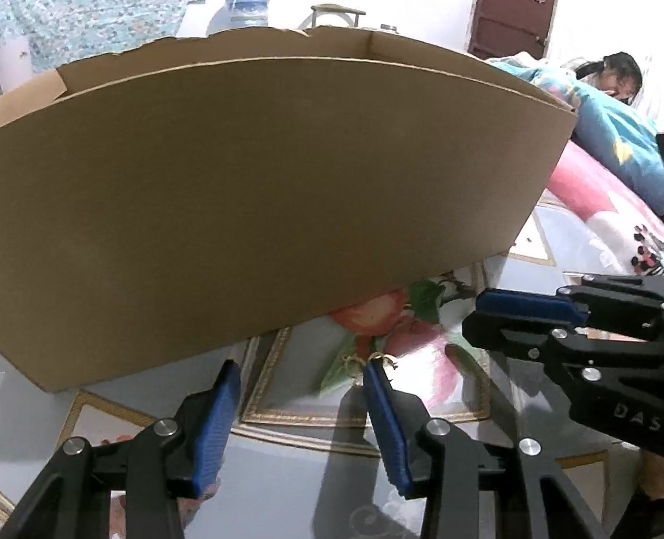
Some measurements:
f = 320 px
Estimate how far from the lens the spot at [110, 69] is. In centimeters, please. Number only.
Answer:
17.2
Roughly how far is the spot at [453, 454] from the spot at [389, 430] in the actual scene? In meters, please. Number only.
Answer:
0.020
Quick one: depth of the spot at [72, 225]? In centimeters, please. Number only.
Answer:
6.1
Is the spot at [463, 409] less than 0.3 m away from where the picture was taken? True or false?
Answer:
true
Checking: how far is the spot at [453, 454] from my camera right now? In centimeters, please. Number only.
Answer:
6.4
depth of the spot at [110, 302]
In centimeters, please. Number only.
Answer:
8.3
